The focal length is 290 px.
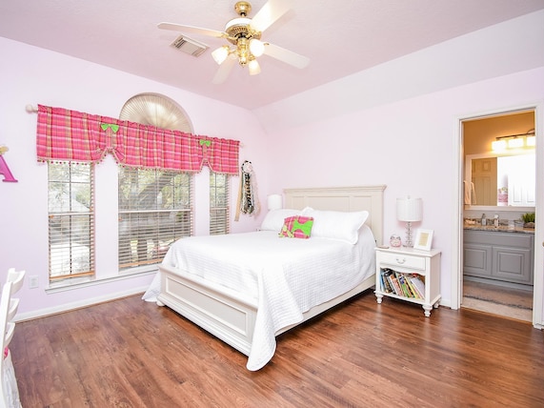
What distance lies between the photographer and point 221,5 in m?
2.17

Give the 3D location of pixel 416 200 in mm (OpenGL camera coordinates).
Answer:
(1590, 36, -3181)

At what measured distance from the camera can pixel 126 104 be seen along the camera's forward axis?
11.4ft

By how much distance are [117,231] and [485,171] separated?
5262 millimetres

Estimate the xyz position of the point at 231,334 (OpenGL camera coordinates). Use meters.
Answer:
(-0.33, -1.05, -2.30)

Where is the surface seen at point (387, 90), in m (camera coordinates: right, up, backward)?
(1.37, 1.36, -3.44)

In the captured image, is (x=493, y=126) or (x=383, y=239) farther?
(x=493, y=126)

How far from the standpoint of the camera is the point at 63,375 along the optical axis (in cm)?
193

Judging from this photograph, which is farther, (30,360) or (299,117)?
(299,117)

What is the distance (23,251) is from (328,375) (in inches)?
118

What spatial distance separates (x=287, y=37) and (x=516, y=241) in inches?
149

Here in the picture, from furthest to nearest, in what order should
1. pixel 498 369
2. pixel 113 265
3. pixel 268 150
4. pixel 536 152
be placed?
pixel 268 150 > pixel 113 265 > pixel 536 152 > pixel 498 369

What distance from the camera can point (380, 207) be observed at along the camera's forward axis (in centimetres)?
363

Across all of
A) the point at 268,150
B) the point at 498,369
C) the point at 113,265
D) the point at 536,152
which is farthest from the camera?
the point at 268,150

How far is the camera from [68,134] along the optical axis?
2937 millimetres

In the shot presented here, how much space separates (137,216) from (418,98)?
366 centimetres

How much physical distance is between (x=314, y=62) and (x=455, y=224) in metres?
2.31

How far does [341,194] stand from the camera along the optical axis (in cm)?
400

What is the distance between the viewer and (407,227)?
341 cm

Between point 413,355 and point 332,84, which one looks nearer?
point 413,355

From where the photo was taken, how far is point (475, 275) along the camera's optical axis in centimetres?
406

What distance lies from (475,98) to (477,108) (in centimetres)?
10

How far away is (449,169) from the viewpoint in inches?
123
